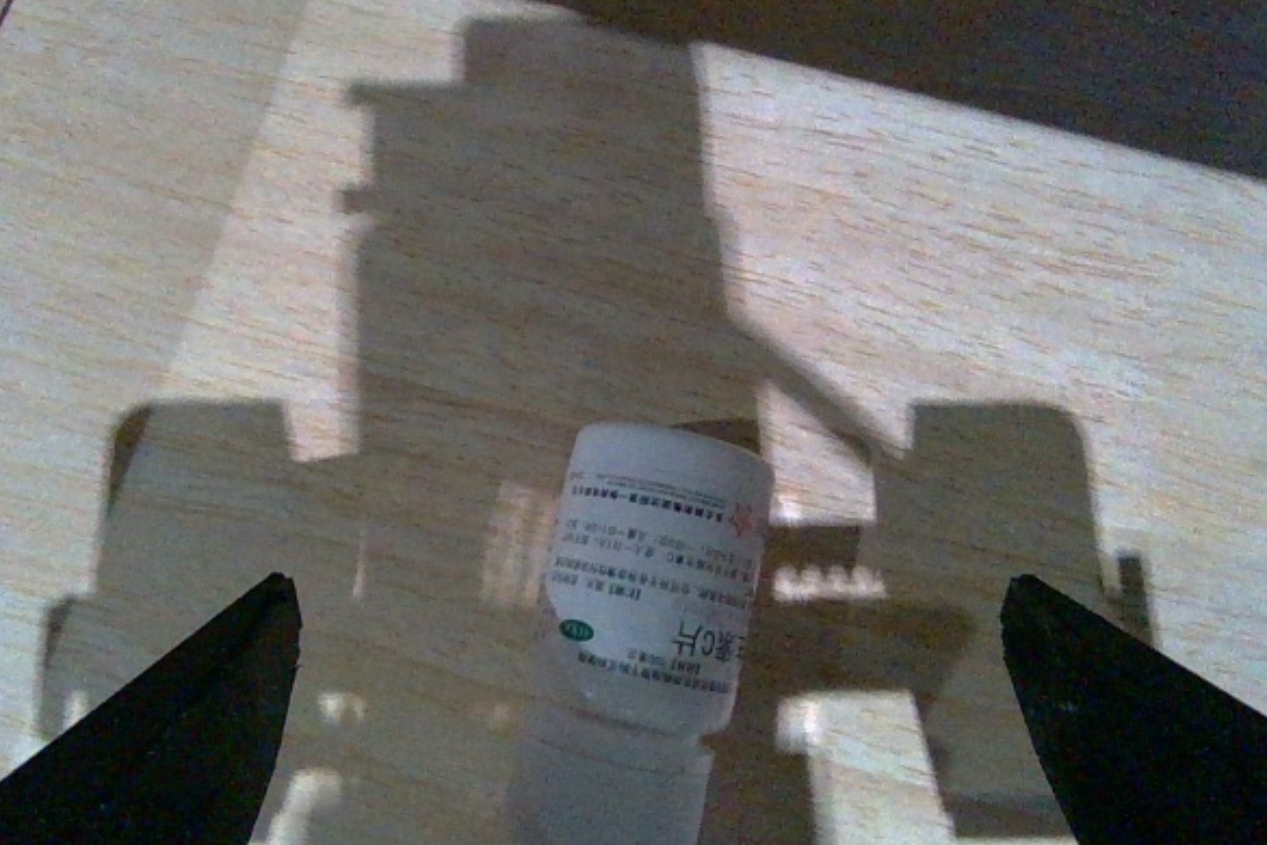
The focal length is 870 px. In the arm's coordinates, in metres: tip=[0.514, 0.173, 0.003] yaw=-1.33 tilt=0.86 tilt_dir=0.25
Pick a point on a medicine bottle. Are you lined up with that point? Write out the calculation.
Medicine bottle: pixel (650, 625)
Spot straight below the gripper: (636, 618)
Error right in the picture ≈ 0.002 m
Error up in the picture ≈ 0.000 m
Picture right, in the arm's axes = (cos(yaw), sin(yaw)) = (cos(-1.33), sin(-1.33)) = (0.238, -0.971)
Picture up, in the arm's axes = (-sin(yaw), cos(yaw)) = (0.971, 0.238)
Move = error right × picture right + error up × picture up = 0.002 × (0.238, -0.971) + 0.000 × (0.971, 0.238) = (0.000, -0.002) m
Target = tip + move = (0.514, 0.173) + (0.000, -0.002) = (0.514, 0.171) m
Distance to move = √(0.000² + (-0.002)²) = 0.002 m
Lined up (within 0.02 m)? 0.002 < 0.02, so yes
